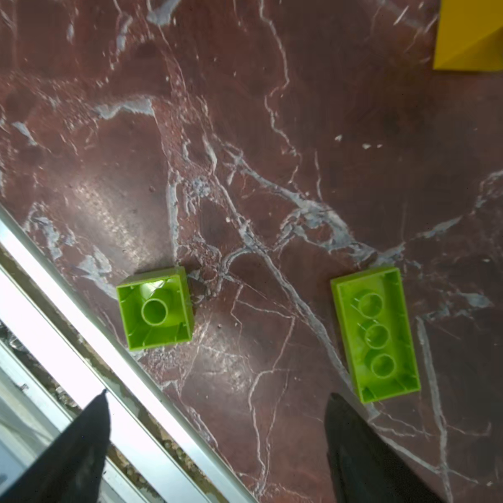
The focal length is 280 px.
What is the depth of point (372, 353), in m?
0.150
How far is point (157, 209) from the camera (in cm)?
15.4
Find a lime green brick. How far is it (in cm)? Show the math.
Pixel: (369, 294)
Edge pixels: (364, 271), (388, 397)
Size in the image = √((388 - 364)² + (397 - 271)²) = 128 px
Physical size ≈ 6.6 cm
Distance from the camera = focal length × physical size / size in the image = 280 × 6.6 / 128 = 14.4 cm
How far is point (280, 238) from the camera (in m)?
0.155
